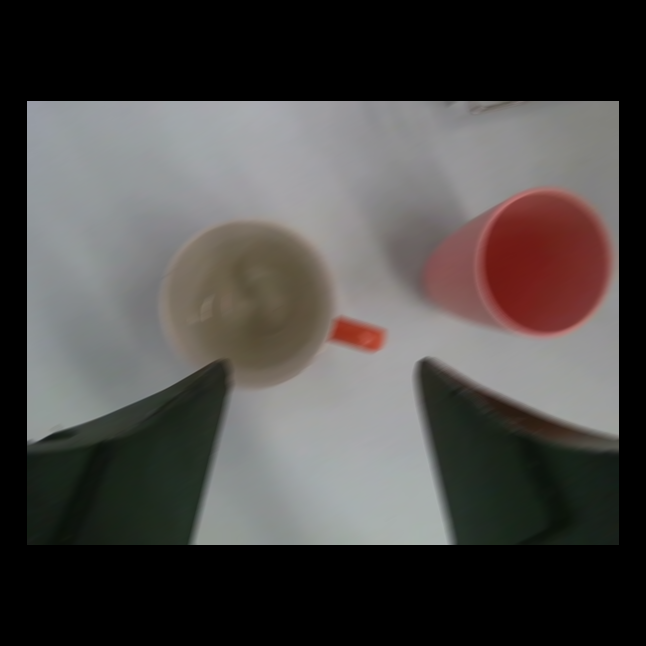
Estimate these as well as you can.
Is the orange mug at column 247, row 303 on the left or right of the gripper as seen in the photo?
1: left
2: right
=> 1
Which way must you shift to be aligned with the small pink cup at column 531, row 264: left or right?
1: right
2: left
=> 1
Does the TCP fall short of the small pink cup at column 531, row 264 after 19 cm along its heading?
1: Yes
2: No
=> 2
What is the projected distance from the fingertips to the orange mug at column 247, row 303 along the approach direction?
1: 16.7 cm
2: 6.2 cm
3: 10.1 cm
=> 3
